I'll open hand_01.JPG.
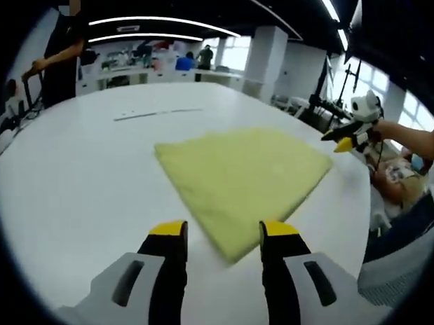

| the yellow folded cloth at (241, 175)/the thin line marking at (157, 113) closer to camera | the yellow folded cloth |
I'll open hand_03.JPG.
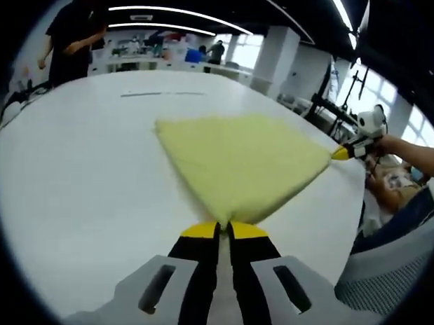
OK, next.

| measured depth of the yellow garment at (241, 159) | 21.2 cm |
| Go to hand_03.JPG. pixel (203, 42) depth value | 493.5 cm |
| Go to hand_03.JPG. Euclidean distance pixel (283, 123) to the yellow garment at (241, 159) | 28.8 cm |
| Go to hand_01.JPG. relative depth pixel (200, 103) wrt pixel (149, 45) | -334.0 cm |
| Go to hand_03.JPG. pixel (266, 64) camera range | 341.8 cm |
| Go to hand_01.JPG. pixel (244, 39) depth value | 387.4 cm |
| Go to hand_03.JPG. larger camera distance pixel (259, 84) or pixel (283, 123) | pixel (259, 84) |
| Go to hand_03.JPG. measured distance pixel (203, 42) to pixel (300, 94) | 463.6 cm |
